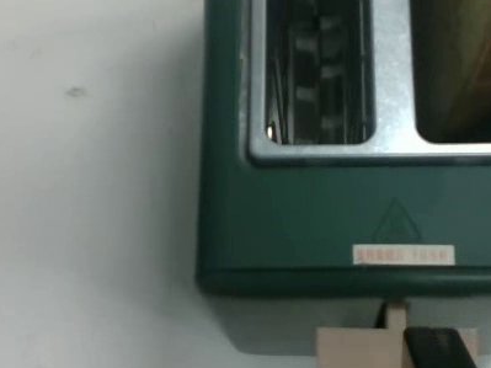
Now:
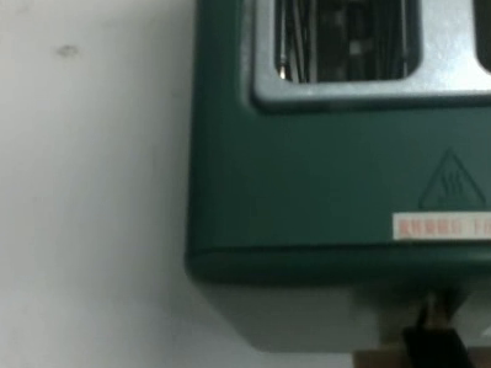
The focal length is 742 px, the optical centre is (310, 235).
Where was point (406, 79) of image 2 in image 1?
[364, 143]
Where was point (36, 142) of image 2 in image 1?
[48, 171]
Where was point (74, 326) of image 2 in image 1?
[81, 332]
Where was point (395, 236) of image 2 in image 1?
[354, 262]
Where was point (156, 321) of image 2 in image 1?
[153, 328]
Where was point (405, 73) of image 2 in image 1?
[364, 137]
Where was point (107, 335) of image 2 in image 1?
[110, 339]
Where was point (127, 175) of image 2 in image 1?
[128, 201]
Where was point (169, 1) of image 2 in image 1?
[166, 50]
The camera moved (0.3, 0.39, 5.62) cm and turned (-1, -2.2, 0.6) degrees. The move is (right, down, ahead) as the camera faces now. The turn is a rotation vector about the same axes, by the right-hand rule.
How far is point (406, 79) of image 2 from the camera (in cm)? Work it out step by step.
Match in image 1: (364, 143)
Lens distortion: small
Without the rotation = (364, 143) rotated by (1, 2.2, -0.6) degrees = (392, 129)
Parallax in y = 129 − 79 = 50 px
Pixels from centre = 129 − 235 = -106 px
Depth = (focal length × move down − pixels from centre × move ahead) / parallax = (742 × 0.39 − (-106) × 5.62) / 50 = (289.38 − (-595.72)) / 50 = 885.1 / 50 = 17.7 cm
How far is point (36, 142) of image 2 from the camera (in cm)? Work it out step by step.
Match in image 1: (48, 171)
Lens distortion: small
Without the rotation = (48, 171) rotated by (1, 2.2, -0.6) degrees = (79, 161)
Parallax in x = 79 − 36 = 43 px
Pixels from centre = 79 − 310 = -231 px
Depth = (focal length × move right − pixels from centre × move ahead) / parallax = (742 × 0.3 − (-231) × 5.62) / 43 = (222.6 − (-1298.22)) / 43 = 1520.82 / 43 = 35.4 cm
